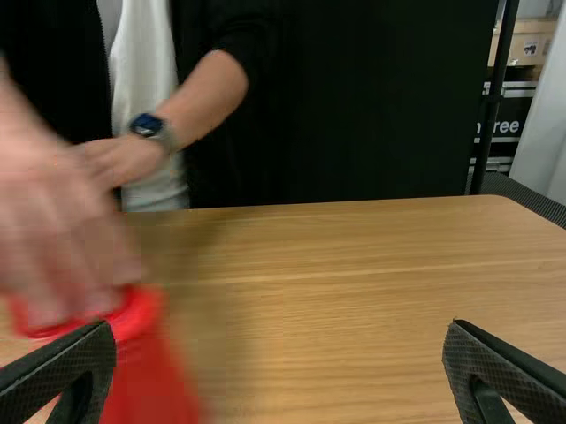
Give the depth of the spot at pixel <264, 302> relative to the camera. ~15.3 in
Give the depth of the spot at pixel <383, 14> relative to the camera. ~26.9 in
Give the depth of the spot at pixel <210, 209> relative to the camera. ~24.9 in
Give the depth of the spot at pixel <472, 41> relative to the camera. ~27.8 in
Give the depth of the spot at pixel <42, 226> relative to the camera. ~8.3 in
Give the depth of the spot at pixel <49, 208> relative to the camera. ~8.5 in
